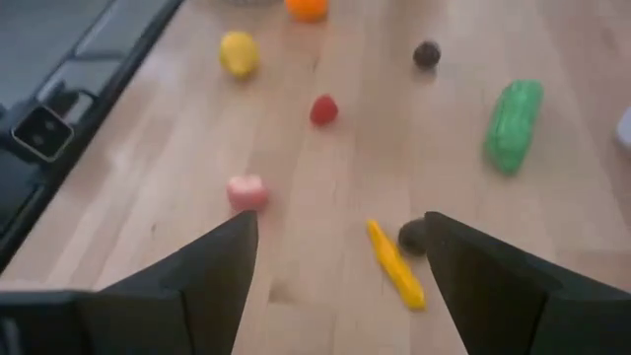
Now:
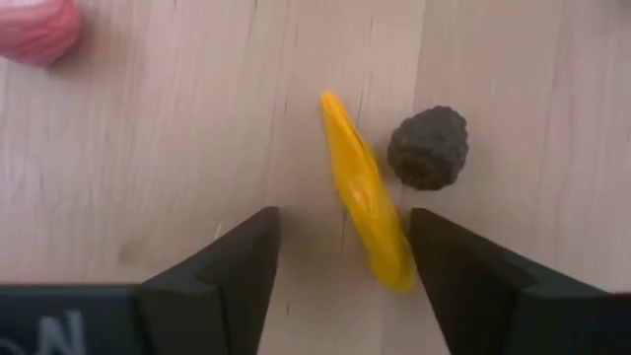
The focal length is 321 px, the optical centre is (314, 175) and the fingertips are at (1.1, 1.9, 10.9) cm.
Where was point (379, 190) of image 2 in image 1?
[399, 259]
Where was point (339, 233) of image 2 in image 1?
[380, 284]
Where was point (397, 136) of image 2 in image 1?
[403, 229]
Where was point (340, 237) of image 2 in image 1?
[381, 286]
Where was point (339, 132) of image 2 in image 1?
[376, 234]
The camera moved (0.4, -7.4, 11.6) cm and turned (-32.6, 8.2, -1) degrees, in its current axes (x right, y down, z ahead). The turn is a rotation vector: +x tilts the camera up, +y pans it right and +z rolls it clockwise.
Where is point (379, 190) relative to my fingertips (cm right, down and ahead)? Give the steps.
Same point in image 1: (399, 259)
Lens distortion: small
Without the rotation = (399, 259) rotated by (32.6, -8.2, 1) degrees = (351, 72)
Parallax in y = 72 - 190 = -118 px
Pixels from centre = 72 - 175 = -103 px
Depth = (focal length · move down - pixels from centre · move ahead) / parallax = (321 · (-7.4) - (-103) · 11.6) / (-118) = (-2375.4 - (-1194.8)) / (-118) = -1180.6 / (-118) = 10.0 cm
Right of the camera = (x - centre x) · depth / focal length = (379 - 314) · 10.0 / 321 = 2.0 cm
Down from the camera = (y - centre y) · depth / focal length = (190 - 175) · 10.0 / 321 = 0.5 cm
Offset = (right, down, depth) - fingertips = (2.0, 0.5, 10.0) - (1.1, 1.9, 10.9) = (0.9, -1.4, -0.9) cm
If I closed now, would that point be between the fingertips? maybe
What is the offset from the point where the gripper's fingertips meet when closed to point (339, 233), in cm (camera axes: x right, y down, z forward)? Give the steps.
Same point in image 1: (380, 284)
Lens distortion: small
Without the rotation = (380, 284) rotated by (32.6, -8.2, 1) degrees = (331, 96)
Parallax in y = 96 - 233 = -137 px
Pixels from centre = 96 - 175 = -79 px
Depth = (focal length · move down - pixels from centre · move ahead) / parallax = (321 · (-7.4) - (-79) · 11.6) / (-137) = (-2375.4 - (-916.4)) / (-137) = -1459 / (-137) = 10.6 cm
Right of the camera = (x - centre x) · depth / focal length = (339 - 314) · 10.6 / 321 = 0.8 cm
Down from the camera = (y - centre y) · depth / focal length = (233 - 175) · 10.6 / 321 = 1.9 cm
Offset = (right, down, depth) - fingertips = (0.8, 1.9, 10.6) - (1.1, 1.9, 10.9) = (-0.3, 0.0, -0.3) cm
If I closed now, would that point be between the fingertips? yes
